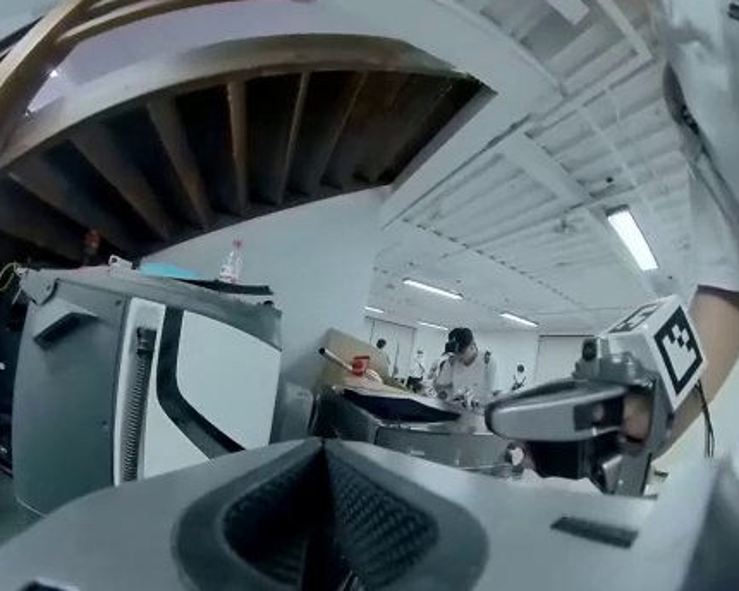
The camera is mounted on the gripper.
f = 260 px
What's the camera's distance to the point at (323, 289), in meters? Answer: 1.965
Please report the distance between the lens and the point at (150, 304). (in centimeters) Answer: 39.2
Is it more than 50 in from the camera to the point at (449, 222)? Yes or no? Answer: Yes.
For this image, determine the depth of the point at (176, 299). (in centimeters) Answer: 43.0
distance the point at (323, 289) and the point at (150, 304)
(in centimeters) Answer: 157.6
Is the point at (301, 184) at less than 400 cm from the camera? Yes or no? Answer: Yes.
